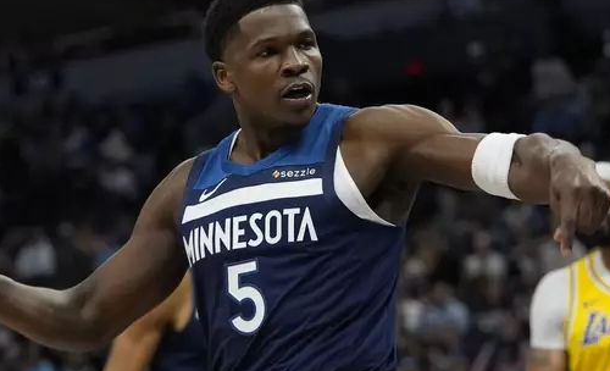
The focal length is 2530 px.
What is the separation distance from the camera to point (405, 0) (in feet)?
95.9

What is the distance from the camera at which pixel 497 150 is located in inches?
215

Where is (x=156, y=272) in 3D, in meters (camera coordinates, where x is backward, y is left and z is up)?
(-6.93, 0.41, -0.24)

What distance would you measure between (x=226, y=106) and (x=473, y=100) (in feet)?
15.9

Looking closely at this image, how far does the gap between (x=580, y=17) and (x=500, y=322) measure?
8309 millimetres

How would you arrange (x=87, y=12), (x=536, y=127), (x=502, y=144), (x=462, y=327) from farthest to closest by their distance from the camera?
(x=87, y=12) > (x=536, y=127) > (x=462, y=327) > (x=502, y=144)

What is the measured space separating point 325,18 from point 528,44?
4.69 metres

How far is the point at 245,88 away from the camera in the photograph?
6.40 meters

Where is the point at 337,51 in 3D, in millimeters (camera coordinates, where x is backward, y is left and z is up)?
(-28769, -367, 1517)

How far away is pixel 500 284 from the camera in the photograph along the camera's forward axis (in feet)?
64.4

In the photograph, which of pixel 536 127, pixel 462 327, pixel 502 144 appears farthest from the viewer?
pixel 536 127

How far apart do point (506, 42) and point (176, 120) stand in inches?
255

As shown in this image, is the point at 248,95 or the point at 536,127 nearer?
the point at 248,95

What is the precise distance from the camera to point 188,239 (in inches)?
256

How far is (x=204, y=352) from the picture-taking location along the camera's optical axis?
864cm

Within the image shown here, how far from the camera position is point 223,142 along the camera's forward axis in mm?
6850

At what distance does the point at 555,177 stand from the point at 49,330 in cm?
248

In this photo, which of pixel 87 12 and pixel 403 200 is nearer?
pixel 403 200

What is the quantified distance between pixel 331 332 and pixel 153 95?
27.7 meters

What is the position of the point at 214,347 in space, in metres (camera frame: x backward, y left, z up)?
(-6.35, 0.23, -0.41)

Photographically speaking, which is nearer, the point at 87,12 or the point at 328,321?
the point at 328,321

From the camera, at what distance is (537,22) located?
26233 millimetres

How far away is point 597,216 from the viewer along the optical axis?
465 cm
